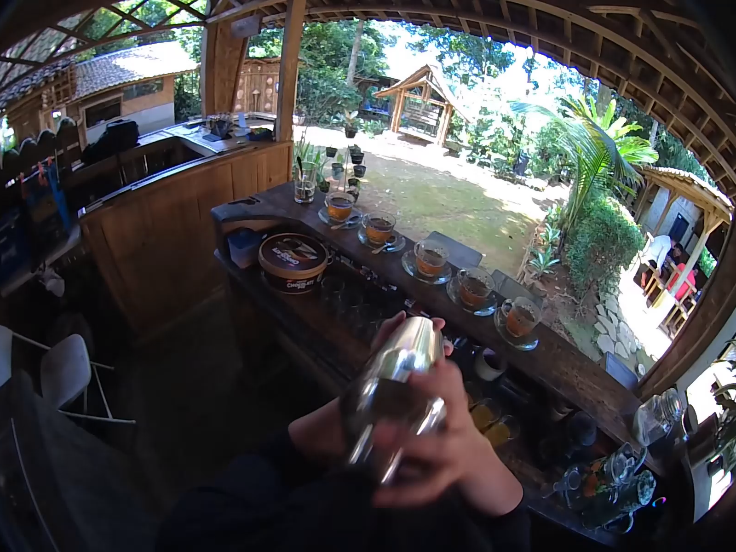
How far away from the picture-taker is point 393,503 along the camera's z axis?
0.132 m

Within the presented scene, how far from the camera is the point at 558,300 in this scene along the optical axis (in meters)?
2.568

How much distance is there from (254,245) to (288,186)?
357 millimetres

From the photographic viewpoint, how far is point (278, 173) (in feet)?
5.273

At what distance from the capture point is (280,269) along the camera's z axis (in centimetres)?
75.1

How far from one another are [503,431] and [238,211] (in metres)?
0.957

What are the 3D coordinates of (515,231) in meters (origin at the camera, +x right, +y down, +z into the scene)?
(2.663, -0.805, 4.589)

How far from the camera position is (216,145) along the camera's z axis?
1404mm

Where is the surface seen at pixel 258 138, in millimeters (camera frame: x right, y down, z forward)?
(-668, -866, 1520)

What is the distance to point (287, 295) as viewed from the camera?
764 mm

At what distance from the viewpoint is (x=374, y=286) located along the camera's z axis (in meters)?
0.881

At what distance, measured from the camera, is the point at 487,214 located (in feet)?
15.992

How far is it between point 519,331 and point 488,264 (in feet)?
10.309

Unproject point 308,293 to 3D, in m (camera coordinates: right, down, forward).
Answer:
(-0.165, 0.048, 0.776)

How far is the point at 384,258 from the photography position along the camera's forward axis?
2.503ft
